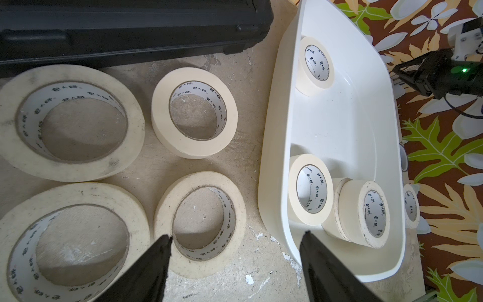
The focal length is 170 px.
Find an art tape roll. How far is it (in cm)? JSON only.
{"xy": [188, 80], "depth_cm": 22.8}
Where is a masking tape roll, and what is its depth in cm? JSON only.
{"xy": [193, 263], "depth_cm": 19.3}
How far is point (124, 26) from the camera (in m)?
0.17
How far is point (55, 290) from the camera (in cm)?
15.9
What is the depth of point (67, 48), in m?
0.16
